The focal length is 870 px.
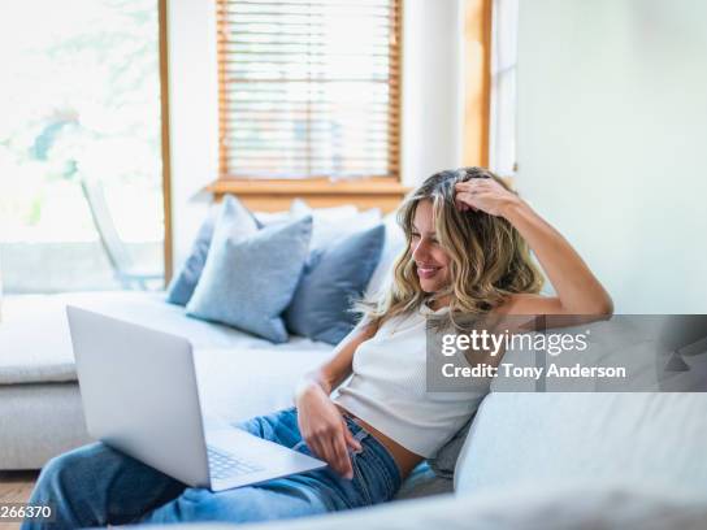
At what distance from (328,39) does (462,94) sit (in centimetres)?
74

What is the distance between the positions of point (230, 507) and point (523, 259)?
2.69 feet

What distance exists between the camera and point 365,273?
312 centimetres

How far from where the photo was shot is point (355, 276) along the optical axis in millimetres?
3113

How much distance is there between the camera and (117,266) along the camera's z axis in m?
4.48

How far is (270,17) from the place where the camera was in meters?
4.27

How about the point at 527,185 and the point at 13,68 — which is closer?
the point at 527,185

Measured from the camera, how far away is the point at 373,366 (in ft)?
5.80

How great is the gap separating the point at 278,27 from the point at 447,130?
3.18 feet

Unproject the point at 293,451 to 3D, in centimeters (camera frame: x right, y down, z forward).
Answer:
(-11, 35, 162)

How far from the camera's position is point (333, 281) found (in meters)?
3.12

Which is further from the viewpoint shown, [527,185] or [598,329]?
[527,185]

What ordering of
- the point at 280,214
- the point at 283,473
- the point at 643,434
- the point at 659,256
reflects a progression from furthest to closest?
the point at 280,214
the point at 659,256
the point at 283,473
the point at 643,434

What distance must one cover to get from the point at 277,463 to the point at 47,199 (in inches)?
129

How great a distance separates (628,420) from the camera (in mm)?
1233

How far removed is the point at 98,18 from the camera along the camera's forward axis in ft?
14.3

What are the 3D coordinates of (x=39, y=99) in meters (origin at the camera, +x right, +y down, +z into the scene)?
(-1.56, -0.82, 4.34)

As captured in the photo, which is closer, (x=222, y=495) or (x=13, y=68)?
(x=222, y=495)

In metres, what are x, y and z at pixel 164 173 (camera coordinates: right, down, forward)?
(-0.95, -0.46, 4.42)

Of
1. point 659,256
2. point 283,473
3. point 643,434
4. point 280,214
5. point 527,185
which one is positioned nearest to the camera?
point 643,434

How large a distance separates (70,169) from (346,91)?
1.44 m

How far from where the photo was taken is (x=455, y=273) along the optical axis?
1.78 m

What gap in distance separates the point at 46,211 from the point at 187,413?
3.40 m
